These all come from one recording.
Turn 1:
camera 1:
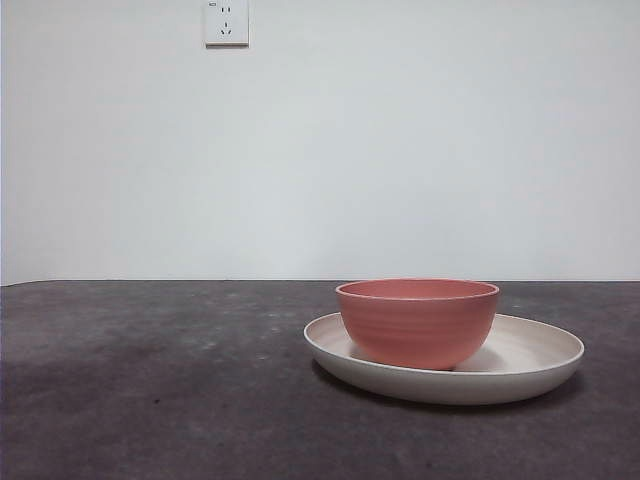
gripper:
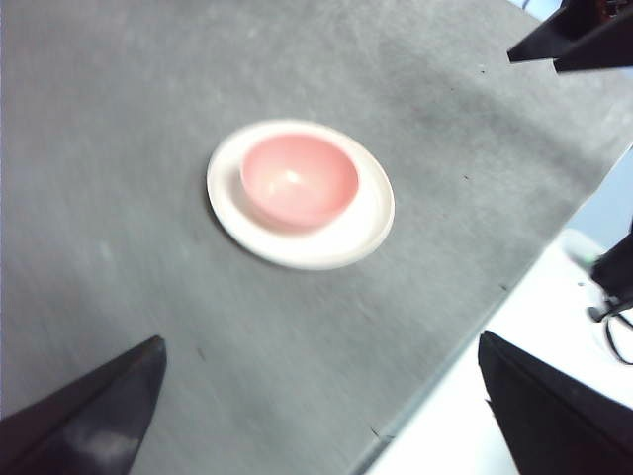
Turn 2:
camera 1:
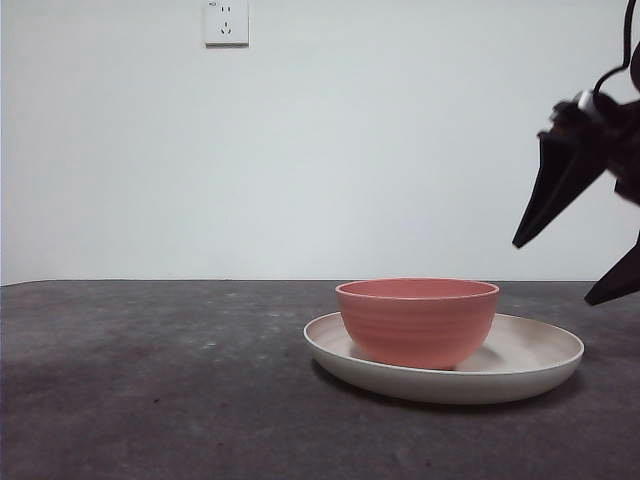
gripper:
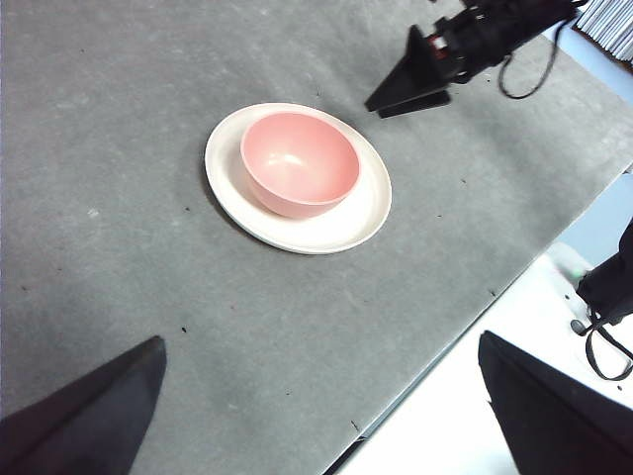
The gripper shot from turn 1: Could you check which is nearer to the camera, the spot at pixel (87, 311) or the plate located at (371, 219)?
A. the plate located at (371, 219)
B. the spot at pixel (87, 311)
B
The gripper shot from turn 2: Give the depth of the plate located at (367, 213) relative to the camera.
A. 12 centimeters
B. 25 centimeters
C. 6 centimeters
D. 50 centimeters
D
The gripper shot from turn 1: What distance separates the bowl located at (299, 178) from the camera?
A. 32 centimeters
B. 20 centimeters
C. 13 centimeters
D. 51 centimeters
D
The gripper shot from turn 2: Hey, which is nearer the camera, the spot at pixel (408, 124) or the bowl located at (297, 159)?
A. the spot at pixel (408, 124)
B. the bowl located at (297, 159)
B
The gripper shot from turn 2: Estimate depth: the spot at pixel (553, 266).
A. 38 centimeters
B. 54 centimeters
B
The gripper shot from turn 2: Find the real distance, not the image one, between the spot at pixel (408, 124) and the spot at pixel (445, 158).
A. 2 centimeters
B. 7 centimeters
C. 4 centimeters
B
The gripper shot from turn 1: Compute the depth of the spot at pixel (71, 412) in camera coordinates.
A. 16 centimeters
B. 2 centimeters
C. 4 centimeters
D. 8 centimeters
D
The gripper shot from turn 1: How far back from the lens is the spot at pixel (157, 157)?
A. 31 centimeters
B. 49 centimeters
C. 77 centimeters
B
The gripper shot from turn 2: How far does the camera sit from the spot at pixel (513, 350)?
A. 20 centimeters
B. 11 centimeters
B
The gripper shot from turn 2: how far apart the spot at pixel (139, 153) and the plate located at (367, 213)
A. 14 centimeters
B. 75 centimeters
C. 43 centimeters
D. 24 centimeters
D
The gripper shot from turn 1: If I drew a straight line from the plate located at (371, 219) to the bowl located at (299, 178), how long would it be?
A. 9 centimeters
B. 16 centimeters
A
